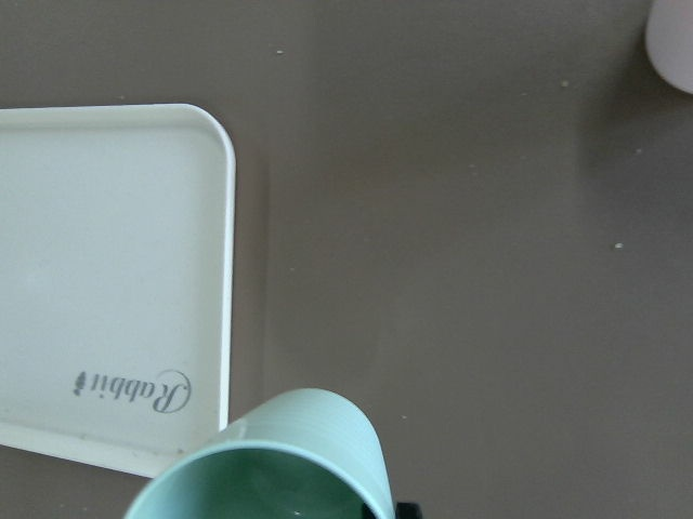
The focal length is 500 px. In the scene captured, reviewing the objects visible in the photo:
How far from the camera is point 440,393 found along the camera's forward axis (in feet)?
0.854

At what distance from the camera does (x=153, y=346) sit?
30.9cm

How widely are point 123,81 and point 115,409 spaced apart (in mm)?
207

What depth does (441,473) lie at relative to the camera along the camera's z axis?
261 mm

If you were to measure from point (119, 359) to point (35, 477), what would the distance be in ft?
0.373

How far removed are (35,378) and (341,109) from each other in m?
0.272

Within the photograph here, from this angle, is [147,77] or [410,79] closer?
[410,79]

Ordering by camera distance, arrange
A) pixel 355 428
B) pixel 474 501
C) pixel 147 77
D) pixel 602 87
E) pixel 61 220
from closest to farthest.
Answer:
pixel 355 428 → pixel 602 87 → pixel 474 501 → pixel 147 77 → pixel 61 220

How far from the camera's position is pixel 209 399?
0.979ft

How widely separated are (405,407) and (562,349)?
0.084 meters

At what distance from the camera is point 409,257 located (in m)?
0.264

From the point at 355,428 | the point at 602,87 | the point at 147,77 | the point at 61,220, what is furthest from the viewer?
the point at 61,220

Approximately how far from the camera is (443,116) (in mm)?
257

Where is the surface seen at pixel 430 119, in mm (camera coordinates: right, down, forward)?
(43, -72, 259)

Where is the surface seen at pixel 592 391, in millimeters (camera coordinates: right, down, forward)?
(117, 64, 240)

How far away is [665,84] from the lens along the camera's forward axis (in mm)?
228

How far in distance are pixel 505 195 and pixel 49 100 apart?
29.7cm

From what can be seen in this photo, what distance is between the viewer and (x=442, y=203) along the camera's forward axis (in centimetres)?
25.8

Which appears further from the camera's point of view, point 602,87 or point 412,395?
point 412,395

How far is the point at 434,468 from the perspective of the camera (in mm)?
262

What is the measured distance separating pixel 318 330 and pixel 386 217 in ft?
0.239

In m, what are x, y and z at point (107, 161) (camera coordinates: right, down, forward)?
(-0.152, -0.061, 0.316)

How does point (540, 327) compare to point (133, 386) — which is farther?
point (133, 386)
